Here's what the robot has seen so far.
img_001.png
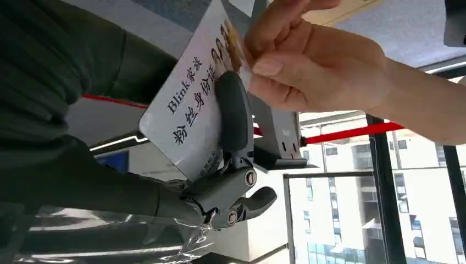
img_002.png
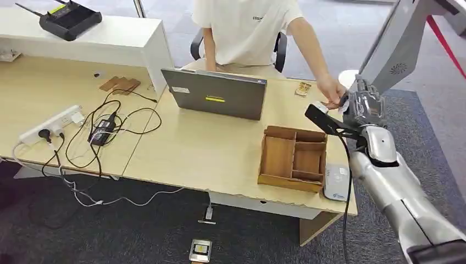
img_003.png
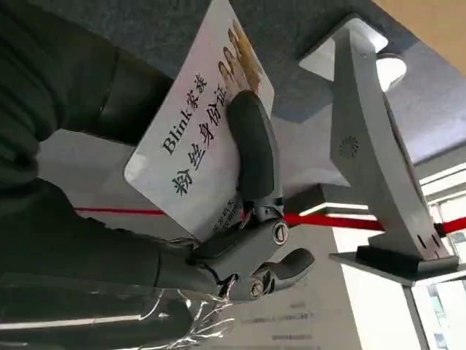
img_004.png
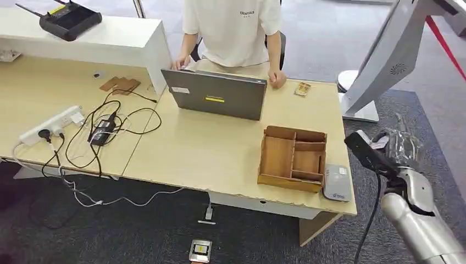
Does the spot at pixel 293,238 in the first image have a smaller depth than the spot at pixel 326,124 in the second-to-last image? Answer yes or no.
no

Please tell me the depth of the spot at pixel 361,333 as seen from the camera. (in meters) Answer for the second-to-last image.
approximately 2.52 metres

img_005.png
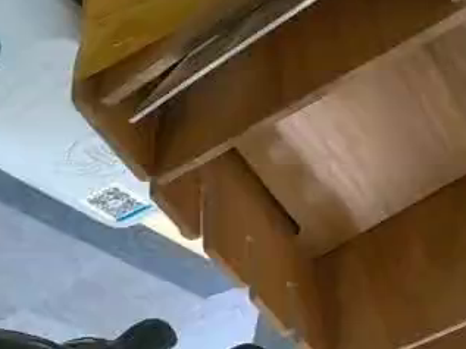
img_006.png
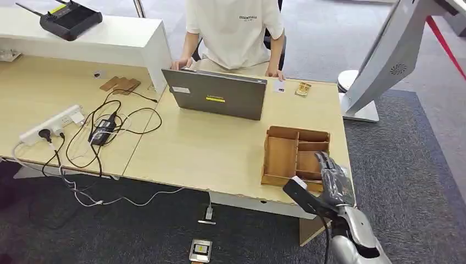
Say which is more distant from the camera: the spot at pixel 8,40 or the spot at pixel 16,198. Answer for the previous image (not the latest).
the spot at pixel 16,198

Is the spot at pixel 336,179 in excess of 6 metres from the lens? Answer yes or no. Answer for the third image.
no

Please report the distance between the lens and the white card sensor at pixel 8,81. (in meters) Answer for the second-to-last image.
approximately 0.23 metres

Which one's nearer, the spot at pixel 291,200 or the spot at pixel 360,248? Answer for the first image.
the spot at pixel 360,248

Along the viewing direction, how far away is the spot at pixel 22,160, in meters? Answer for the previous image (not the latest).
approximately 0.27 metres

